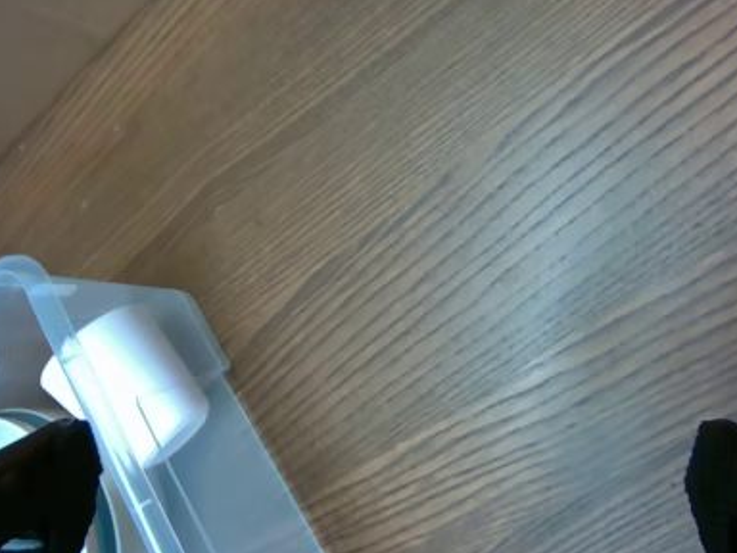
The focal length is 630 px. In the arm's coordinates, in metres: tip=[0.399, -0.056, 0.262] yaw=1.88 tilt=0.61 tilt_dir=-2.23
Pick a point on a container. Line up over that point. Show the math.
Container: at (221, 521)
Where the gripper would land: (564, 321)
Offset right in the picture: about -0.185 m
Offset up in the picture: about -0.116 m
Picture right, in the arm's axes = (cos(yaw), sin(yaw)) = (cos(1.88), sin(1.88)) = (-0.304, 0.953)
Picture up, in the arm's axes = (-sin(yaw), cos(yaw)) = (-0.953, -0.304)
Move = offset right * picture right + offset up * picture up = -0.185 * (-0.304, 0.953) + (-0.116) * (-0.953, -0.304) = (0.167, -0.141) m
Goal = tip + move = (0.399, -0.056) + (0.167, -0.141) = (0.566, -0.197) m
Distance to move = sqrt(0.167^2 + (-0.141)^2) = 0.219 m
Already lined up (within 0.02 m)? 0.219 >= 0.02, so no
